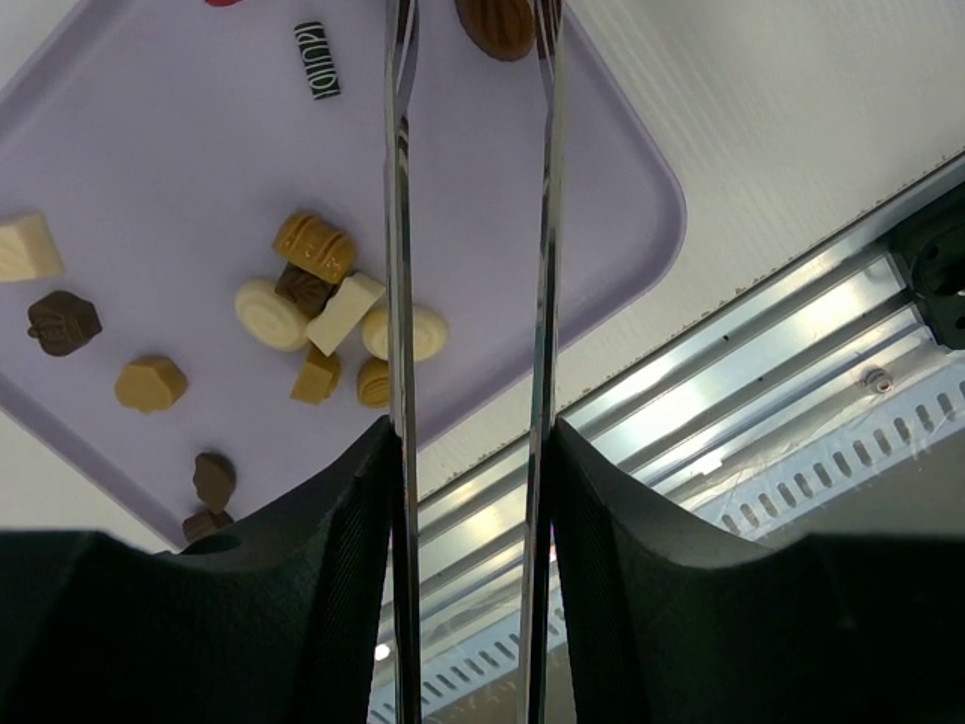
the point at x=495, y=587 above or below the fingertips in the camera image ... below
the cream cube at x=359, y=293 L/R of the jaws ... left
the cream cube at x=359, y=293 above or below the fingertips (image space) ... above
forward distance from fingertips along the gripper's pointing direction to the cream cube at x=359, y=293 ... 10.1 cm
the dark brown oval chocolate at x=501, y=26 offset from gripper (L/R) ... right by 1.1 cm
